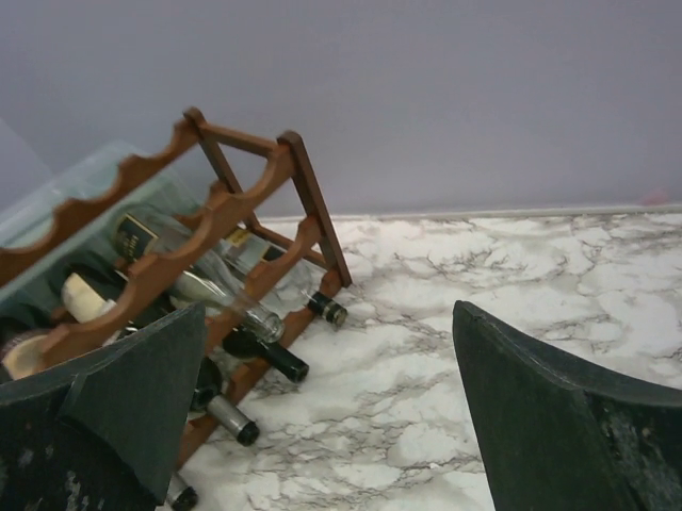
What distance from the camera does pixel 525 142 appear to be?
23.59 inches

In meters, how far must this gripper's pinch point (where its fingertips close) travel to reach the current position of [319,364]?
0.444

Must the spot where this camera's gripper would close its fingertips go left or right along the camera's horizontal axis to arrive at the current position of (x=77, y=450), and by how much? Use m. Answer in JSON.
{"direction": "left", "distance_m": 0.045}

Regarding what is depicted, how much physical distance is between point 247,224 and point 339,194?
0.170 metres

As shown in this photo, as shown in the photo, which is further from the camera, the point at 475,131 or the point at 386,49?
the point at 475,131

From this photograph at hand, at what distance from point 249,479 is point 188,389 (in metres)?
0.426

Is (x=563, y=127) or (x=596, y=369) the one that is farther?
(x=563, y=127)

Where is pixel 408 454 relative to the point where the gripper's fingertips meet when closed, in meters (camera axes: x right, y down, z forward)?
(0.079, 0.202, 0.320)

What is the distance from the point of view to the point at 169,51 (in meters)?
0.606

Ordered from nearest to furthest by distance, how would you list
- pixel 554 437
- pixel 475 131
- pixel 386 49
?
pixel 554 437
pixel 386 49
pixel 475 131

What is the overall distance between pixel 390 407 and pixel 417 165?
1.218ft

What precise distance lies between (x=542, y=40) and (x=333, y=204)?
0.410 meters

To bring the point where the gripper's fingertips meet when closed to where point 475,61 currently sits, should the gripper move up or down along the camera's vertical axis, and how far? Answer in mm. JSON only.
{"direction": "up", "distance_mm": 273}

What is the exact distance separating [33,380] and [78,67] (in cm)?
75.2

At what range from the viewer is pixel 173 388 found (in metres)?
0.121

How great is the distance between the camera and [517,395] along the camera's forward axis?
0.094 m

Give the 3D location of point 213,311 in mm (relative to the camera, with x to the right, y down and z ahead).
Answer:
(-155, 63, 495)

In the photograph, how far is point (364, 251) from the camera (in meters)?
0.698

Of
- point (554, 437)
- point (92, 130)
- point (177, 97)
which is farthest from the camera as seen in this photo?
point (92, 130)

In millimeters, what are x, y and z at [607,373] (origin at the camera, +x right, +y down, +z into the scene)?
(54, 23, 84)

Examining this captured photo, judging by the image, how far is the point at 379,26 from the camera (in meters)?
0.523

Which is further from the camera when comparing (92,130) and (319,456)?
(92,130)

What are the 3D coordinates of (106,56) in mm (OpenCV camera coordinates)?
(-365, -309, 632)

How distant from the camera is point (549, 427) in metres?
0.079

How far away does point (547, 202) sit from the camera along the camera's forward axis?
0.668 m

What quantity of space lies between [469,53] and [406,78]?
8.5 centimetres

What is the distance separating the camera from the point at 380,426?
498 mm
